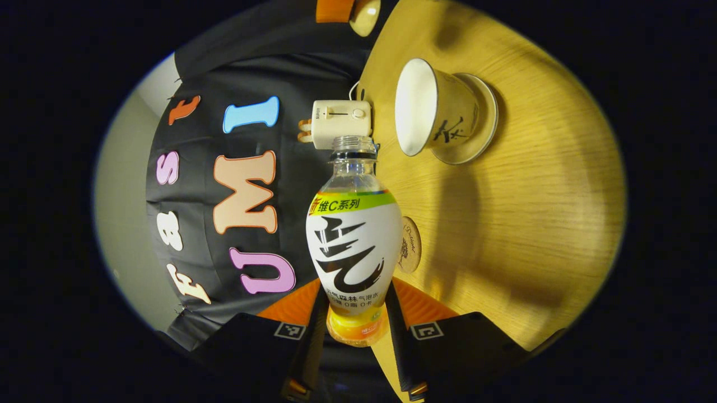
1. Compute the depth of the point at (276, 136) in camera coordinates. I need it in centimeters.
65.1
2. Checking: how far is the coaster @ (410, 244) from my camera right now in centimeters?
24.2
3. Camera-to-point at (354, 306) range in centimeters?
9.6
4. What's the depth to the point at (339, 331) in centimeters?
11.1
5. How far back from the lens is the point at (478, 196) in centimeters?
12.4
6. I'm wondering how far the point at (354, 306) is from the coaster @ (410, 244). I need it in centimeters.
16.6
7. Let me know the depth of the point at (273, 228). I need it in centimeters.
64.9
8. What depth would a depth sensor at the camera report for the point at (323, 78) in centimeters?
64.3
